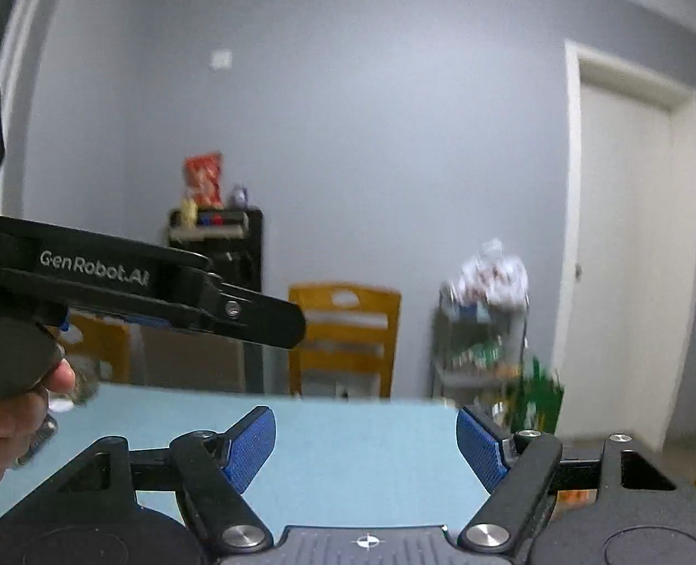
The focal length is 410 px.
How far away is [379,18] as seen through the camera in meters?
1.58

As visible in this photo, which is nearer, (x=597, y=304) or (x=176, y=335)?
(x=176, y=335)

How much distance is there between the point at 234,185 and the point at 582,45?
179.0 centimetres

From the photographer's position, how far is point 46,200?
3.960 ft

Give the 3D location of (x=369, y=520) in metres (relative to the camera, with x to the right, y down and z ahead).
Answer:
(0.026, 0.313, 0.477)

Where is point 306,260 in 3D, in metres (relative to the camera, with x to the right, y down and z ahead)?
(-0.174, -0.093, 1.737)

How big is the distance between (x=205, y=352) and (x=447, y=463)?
1.02 meters

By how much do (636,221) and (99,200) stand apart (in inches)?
102.77

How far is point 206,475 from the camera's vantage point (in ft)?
0.23

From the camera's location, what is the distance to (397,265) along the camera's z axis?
1.72m

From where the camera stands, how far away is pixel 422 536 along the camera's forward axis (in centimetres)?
5.4

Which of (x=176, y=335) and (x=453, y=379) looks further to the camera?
(x=453, y=379)

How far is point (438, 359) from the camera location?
171.5cm

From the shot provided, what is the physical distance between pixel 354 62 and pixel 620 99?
140.3cm

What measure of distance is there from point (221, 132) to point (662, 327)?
2.52 m

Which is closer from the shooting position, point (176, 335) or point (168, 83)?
point (176, 335)

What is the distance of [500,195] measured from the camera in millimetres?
1664

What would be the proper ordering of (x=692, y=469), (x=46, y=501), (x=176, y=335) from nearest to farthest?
(x=46, y=501) < (x=176, y=335) < (x=692, y=469)

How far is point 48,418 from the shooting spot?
613mm

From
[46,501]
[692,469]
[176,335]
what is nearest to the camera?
[46,501]

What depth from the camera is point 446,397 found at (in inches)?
67.67

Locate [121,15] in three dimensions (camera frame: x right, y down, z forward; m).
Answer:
(-1.072, -1.263, 1.406)

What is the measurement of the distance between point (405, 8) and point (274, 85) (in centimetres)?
69.6
